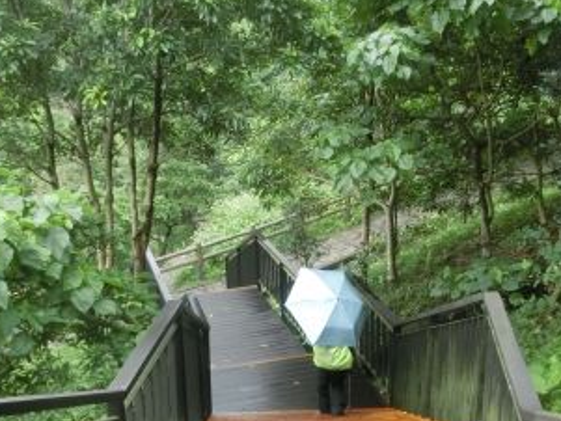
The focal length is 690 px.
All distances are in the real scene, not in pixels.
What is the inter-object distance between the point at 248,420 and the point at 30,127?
4707mm

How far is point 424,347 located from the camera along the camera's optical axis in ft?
19.0

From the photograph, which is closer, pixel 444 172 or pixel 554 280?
pixel 554 280

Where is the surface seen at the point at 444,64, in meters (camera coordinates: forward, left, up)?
(6.98, -1.62, 1.44)

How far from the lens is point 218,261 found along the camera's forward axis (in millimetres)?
16314

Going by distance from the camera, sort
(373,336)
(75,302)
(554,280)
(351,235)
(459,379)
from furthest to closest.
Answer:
1. (351,235)
2. (373,336)
3. (554,280)
4. (459,379)
5. (75,302)

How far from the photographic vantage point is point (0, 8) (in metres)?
6.40

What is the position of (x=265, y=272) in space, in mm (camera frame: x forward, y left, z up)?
(11093, 245, -1021)

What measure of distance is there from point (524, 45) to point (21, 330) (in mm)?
5028

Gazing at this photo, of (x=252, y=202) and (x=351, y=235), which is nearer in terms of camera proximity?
(x=351, y=235)

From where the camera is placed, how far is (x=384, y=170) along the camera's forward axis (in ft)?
19.5

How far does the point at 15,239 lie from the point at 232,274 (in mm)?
9438

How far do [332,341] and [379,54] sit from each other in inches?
93.4

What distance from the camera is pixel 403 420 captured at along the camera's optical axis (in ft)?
19.1

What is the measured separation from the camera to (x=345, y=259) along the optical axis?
43.0 feet

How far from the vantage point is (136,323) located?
463 centimetres

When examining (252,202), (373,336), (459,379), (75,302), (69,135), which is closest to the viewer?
(75,302)

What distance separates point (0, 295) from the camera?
2.88 meters

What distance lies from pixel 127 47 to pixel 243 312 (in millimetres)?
5471

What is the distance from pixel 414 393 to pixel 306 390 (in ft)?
5.93

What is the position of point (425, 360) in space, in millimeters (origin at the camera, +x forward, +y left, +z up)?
(5743, -1222, -1267)

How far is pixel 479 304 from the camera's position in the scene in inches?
172
